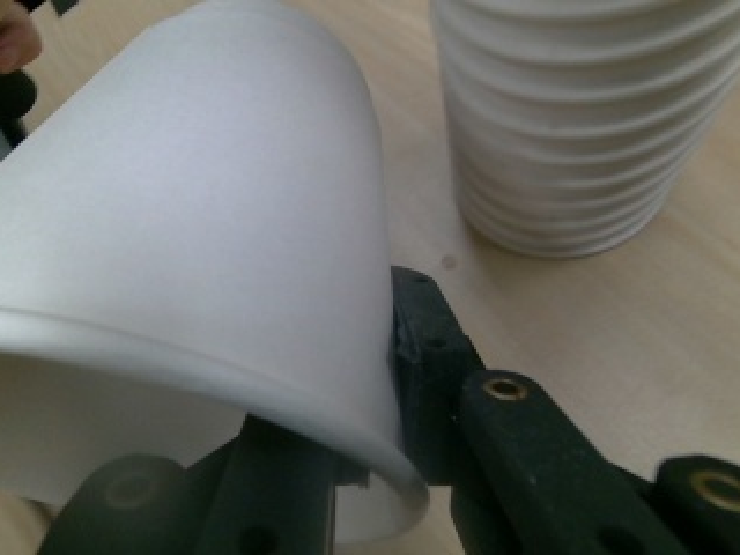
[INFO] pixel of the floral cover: Not in frame.
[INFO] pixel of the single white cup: (158,232)
